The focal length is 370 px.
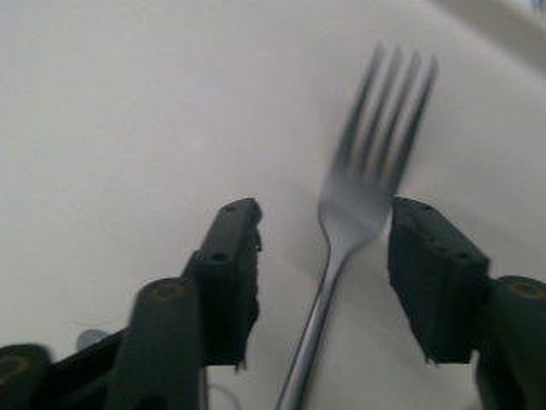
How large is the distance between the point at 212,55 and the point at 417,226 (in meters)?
0.099

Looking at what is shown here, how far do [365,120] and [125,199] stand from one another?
94mm

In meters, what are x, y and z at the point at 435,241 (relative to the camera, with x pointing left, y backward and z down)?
(-0.034, -0.076, 0.008)

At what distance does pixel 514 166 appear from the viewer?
11.9cm

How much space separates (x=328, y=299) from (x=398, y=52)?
0.294 ft

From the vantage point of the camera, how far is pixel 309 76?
0.433 feet

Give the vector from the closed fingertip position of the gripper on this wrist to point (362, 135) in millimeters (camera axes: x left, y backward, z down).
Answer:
(-16, -17, -31)

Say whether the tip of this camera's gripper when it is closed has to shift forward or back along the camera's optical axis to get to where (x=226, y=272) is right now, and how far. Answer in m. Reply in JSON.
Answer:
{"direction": "back", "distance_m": 0.042}

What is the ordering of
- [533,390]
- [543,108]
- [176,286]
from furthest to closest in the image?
[543,108] → [176,286] → [533,390]

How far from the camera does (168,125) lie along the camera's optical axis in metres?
0.142

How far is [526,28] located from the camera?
4.51 inches

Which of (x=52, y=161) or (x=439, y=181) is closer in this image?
(x=439, y=181)

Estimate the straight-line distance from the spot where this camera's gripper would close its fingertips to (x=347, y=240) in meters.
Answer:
0.021

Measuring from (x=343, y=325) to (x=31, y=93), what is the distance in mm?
151

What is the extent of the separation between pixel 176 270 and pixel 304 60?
9.0cm

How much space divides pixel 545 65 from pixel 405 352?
0.107m

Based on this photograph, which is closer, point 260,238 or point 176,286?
point 176,286

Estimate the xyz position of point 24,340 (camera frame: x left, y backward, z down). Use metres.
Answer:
(0.098, -0.151, 0.054)

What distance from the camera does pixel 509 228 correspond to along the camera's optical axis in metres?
0.119

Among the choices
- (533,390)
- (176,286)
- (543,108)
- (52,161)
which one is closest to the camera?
(533,390)

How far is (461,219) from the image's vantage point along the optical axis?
12.2 cm

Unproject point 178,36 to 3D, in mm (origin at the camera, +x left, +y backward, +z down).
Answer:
(35, -141, -63)

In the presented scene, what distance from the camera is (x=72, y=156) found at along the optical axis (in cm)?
14.9

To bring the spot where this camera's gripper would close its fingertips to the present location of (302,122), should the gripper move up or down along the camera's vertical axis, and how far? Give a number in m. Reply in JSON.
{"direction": "up", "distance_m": 0.036}

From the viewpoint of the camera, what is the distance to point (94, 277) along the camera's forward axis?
0.146m

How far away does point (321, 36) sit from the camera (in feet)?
0.431
